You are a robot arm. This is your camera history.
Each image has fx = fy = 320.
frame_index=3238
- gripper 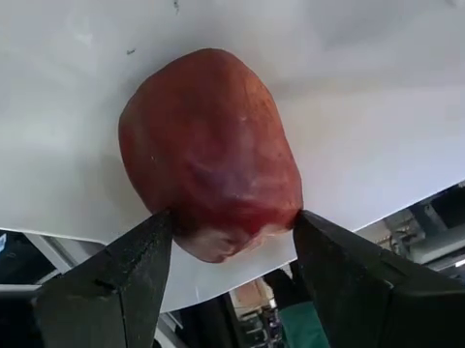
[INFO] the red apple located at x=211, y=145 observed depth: 3.8 inches
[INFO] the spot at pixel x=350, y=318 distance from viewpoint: 2.9 inches
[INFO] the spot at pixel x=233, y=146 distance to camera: 3.8 inches
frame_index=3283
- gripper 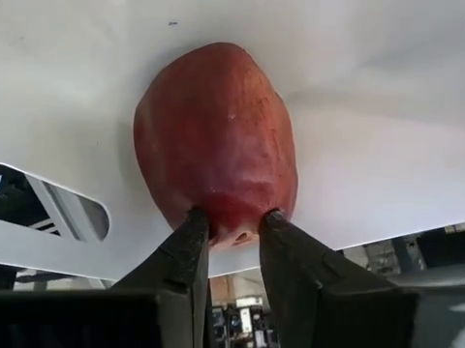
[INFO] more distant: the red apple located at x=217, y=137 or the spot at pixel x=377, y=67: The spot at pixel x=377, y=67
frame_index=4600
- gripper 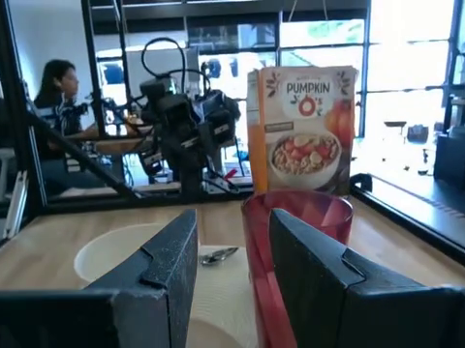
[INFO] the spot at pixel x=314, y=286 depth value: 2.8 inches
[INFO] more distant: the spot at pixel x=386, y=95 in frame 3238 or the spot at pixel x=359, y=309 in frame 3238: The spot at pixel x=386, y=95 in frame 3238
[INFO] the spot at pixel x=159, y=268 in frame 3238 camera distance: 3.4 inches
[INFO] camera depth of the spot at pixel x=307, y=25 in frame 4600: 180.8 inches
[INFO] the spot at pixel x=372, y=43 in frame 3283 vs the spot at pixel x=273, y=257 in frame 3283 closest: The spot at pixel x=273, y=257 in frame 3283
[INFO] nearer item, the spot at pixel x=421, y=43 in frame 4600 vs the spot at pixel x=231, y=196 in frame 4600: The spot at pixel x=231, y=196 in frame 4600
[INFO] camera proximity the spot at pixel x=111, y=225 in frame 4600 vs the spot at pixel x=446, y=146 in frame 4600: The spot at pixel x=111, y=225 in frame 4600
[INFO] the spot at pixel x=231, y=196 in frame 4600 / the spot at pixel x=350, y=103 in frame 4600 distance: 13.3 inches
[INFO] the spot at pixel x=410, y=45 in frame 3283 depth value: 4.7 inches
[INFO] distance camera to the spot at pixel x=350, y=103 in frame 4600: 27.4 inches
